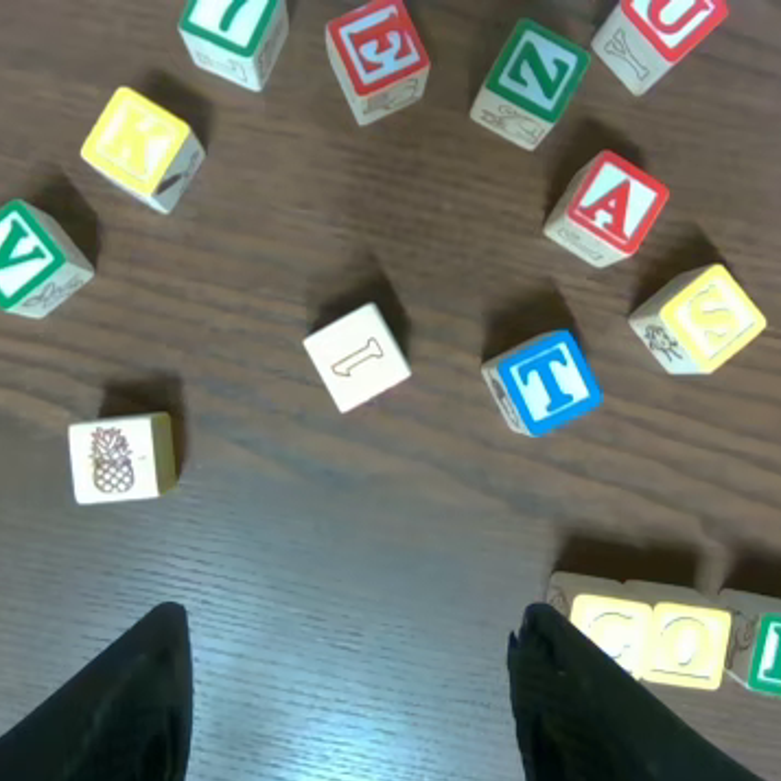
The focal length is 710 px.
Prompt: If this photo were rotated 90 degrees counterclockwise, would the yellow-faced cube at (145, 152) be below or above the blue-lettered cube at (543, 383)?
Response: Below.

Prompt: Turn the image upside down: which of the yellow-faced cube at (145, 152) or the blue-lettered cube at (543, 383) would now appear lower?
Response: The yellow-faced cube.

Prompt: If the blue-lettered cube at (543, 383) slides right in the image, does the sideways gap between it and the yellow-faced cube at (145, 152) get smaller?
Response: No.

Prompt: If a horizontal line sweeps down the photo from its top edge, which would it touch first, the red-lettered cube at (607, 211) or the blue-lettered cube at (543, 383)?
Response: The red-lettered cube.

